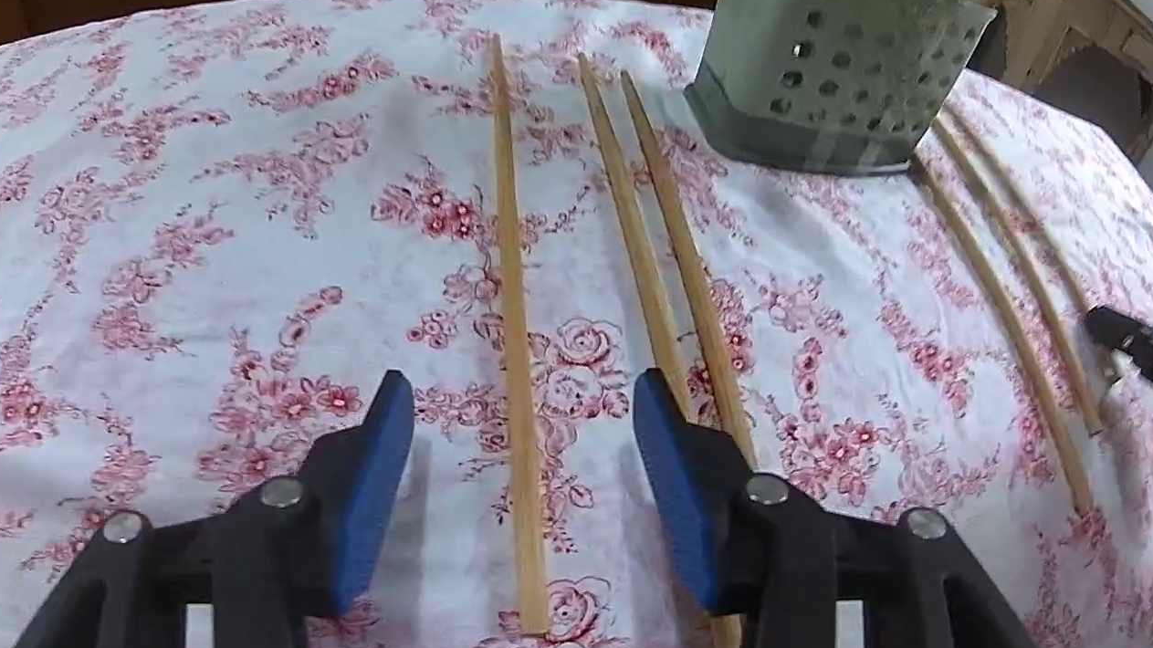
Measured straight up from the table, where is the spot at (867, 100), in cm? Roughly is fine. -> 4
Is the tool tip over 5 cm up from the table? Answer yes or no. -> No.
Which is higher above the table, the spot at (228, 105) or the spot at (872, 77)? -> spot at (872, 77)
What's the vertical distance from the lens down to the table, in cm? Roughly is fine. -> 14
